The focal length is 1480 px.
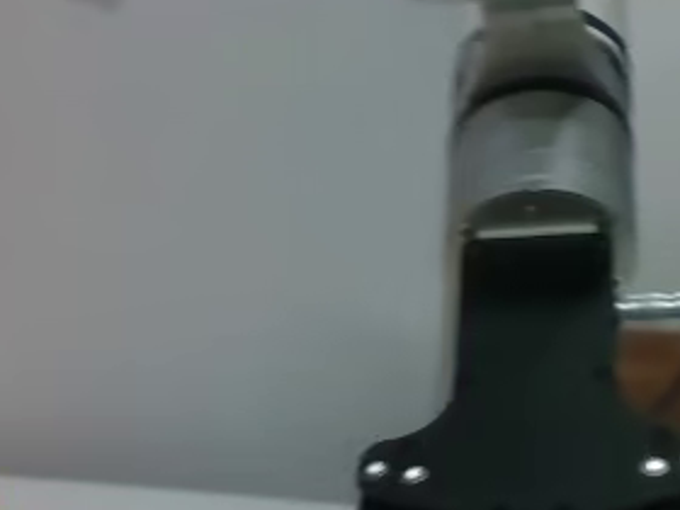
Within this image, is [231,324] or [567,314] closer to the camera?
[567,314]

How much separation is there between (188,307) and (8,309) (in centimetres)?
9.9

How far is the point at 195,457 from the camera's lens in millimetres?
850

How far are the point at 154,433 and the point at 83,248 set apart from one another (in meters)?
0.114

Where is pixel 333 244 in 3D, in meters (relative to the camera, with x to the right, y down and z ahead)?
(-0.003, -0.006, 0.830)

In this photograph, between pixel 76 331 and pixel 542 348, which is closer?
pixel 542 348

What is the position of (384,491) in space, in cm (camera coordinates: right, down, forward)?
(1.2, 6.3, 38.8)

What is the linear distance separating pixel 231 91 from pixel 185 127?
0.032 metres

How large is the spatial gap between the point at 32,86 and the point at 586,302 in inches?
17.80

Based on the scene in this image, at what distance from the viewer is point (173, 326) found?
83.4 cm

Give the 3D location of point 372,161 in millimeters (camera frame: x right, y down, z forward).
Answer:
(18, -52, 823)

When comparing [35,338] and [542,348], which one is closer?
[542,348]

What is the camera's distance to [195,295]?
2.726 feet

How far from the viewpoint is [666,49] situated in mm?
2753

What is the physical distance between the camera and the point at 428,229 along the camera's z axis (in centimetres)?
83.2

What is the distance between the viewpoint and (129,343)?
2.736ft

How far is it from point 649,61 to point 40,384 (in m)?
2.104

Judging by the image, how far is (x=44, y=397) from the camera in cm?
83.7

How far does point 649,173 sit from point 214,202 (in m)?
2.084

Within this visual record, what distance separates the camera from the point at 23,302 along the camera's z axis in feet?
2.709

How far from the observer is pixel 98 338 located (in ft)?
2.731
